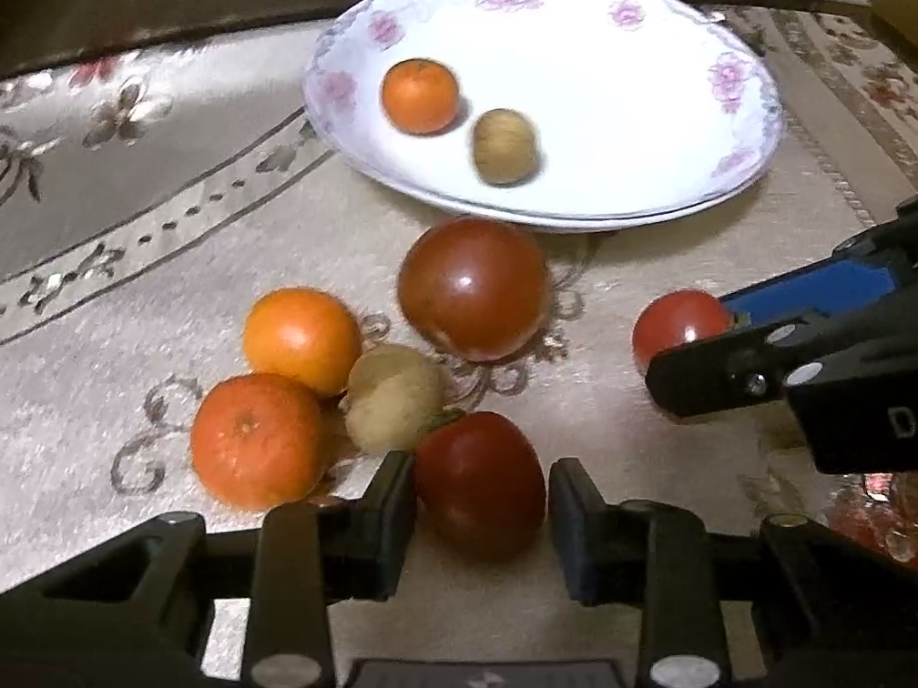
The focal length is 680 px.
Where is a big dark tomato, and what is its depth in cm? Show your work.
Pixel: (474, 288)
Edge pixels: (402, 263), (548, 315)
Size in the image = √((548 - 402)² + (315 - 263)²) = 155 px
Actual size ≈ 4.2 cm
Depth = focal length · actual size / size in the image = 680 · 4.2 / 155 = 18.4 cm
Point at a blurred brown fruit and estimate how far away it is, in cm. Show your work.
Pixel: (504, 145)
Edge pixels: (497, 108), (512, 186)
Size in the image = √((512 - 497)² + (186 - 108)²) = 79 px
Actual size ≈ 2.7 cm
Depth = focal length · actual size / size in the image = 680 · 2.7 / 79 = 23.2 cm
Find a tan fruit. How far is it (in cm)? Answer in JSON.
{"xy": [394, 398], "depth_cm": 16.4}
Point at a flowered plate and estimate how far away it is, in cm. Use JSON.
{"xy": [743, 84], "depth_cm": 25.1}
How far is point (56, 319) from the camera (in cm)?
19.6
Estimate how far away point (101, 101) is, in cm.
26.9
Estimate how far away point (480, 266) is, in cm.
17.6
